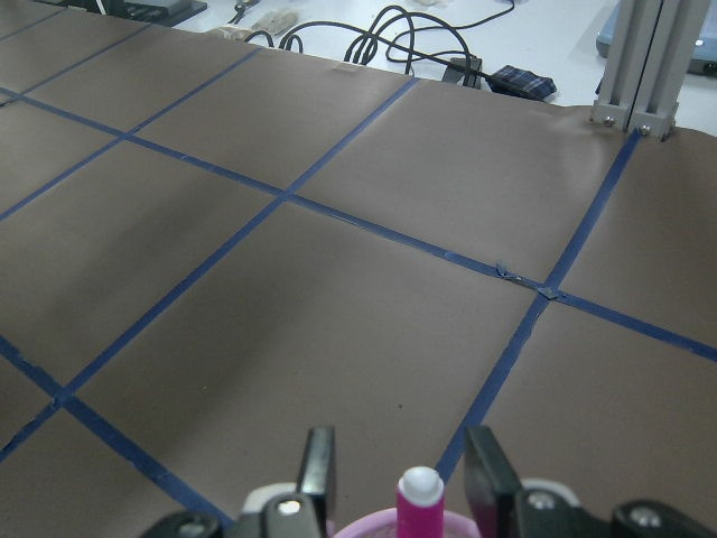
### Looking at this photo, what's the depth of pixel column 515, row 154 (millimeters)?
Approximately 478 millimeters.

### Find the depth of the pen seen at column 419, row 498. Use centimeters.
Approximately 16.2 centimeters.

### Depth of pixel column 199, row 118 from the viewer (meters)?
Approximately 0.594 meters.

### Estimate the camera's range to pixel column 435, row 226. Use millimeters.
Approximately 425 millimeters.

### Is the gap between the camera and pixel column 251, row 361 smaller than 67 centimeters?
Yes.

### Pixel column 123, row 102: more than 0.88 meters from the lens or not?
No.

